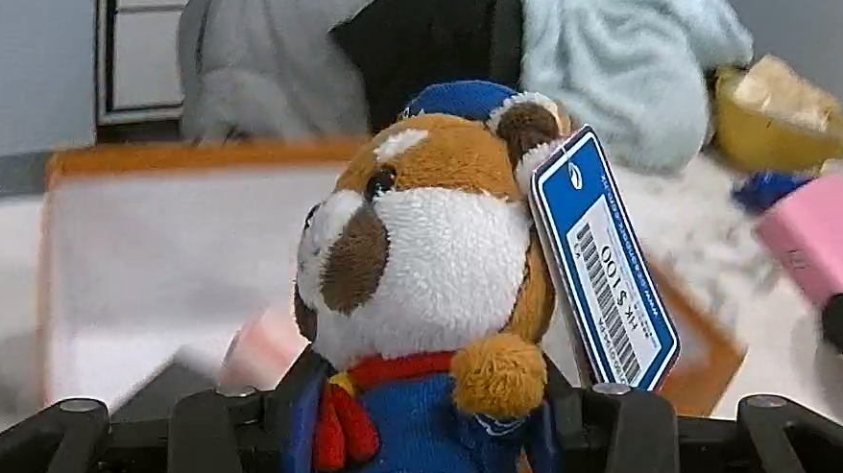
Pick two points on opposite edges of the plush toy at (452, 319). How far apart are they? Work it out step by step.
Actual size ≈ 4.5 cm
Endpoints: (296, 313), (547, 324)
Size in pixels = √((547 - 296)² + (324 - 313)²) = 251 px
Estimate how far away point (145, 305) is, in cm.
40.2
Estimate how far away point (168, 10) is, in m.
1.79
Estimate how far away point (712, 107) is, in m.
0.83
